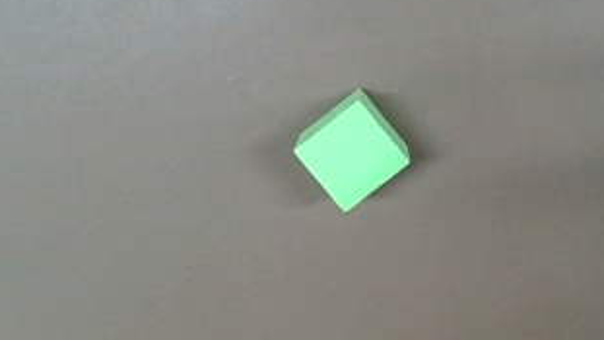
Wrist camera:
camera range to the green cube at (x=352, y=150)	54 centimetres
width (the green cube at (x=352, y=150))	6 centimetres
